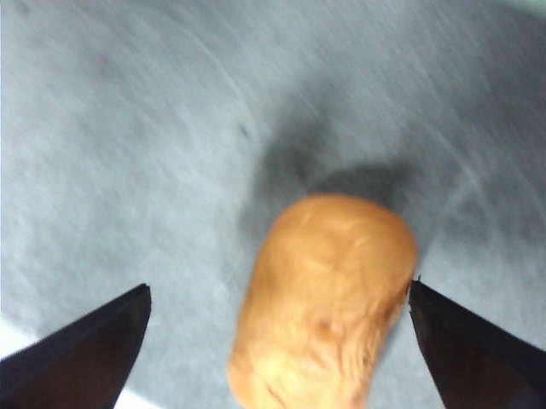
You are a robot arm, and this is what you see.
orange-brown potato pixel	(323, 300)
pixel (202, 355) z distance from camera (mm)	175
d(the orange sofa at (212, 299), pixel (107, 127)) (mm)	Not in frame.
